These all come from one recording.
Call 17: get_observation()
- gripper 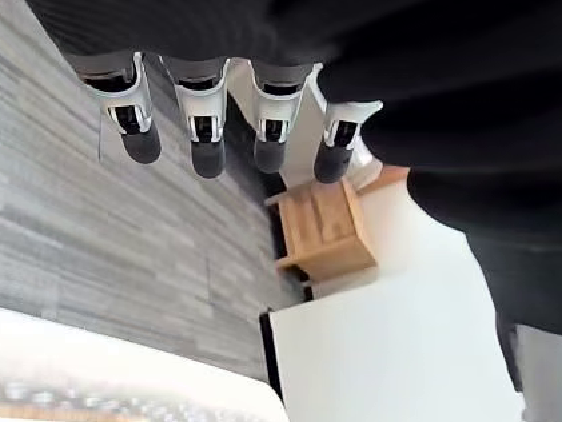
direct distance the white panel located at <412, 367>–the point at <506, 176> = 1.487 meters.
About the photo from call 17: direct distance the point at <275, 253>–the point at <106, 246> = 0.816 meters.
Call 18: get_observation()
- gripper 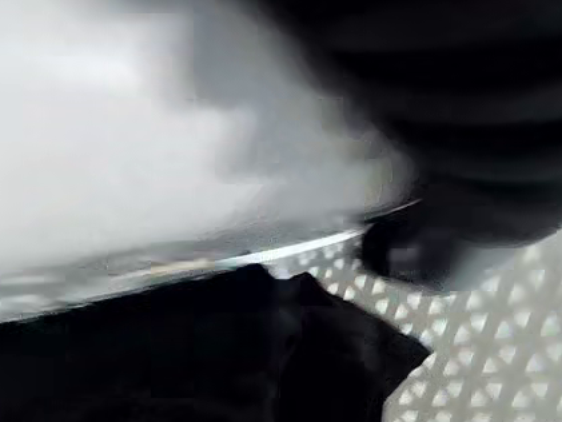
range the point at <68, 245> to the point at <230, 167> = 0.028 meters.
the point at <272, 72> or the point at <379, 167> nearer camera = The point at <272, 72>.
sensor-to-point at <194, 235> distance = 0.079 meters.
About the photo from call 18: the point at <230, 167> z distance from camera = 0.069 meters.
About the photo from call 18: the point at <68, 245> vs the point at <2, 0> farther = The point at <68, 245>.
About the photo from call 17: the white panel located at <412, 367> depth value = 1.377 meters.
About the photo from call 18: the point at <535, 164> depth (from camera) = 0.061 meters.
